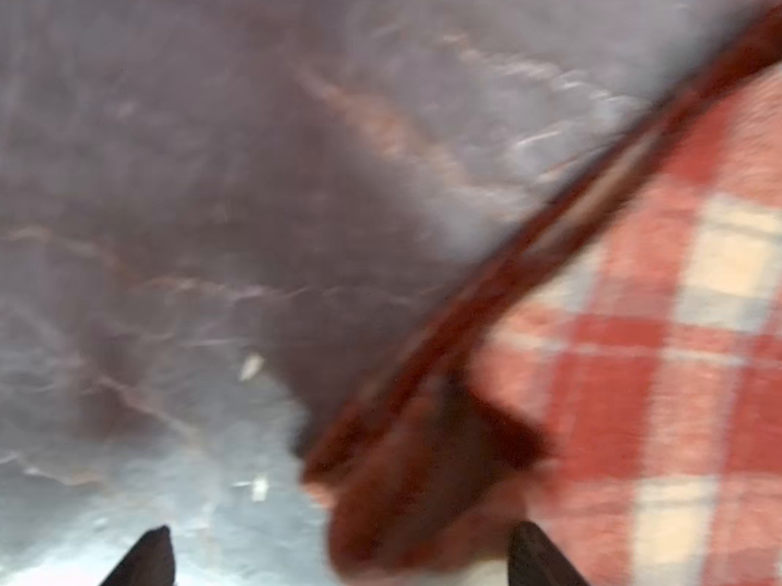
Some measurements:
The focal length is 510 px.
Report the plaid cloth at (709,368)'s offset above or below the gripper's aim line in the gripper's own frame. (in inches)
1.0 in down.
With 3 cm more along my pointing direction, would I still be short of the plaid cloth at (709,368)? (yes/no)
Yes.
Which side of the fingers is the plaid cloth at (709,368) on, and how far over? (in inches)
5.1 in right.
